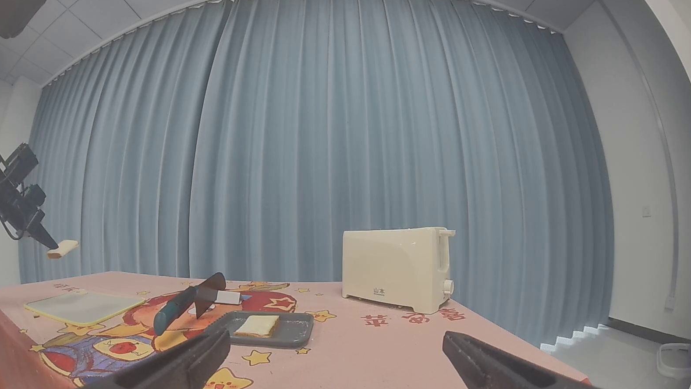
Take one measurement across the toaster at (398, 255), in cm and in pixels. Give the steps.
Actual size ≈ 15.0 cm
Edges: (397, 304), (399, 229)
Apparent size = √((399 − 397)² + (304 − 229)²) = 75 px
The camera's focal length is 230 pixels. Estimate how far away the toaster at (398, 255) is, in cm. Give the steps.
Distance = focal length × actual size / apparent size = 230 × 15.0 / 75 = 46.0 cm
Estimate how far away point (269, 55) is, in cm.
126.3
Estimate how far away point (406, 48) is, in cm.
128.3
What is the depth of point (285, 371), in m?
0.23
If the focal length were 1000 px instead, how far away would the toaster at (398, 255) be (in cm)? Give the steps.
Distance = focal length × actual size / apparent size = 1000 × 15.0 / 75 = 200.0 cm
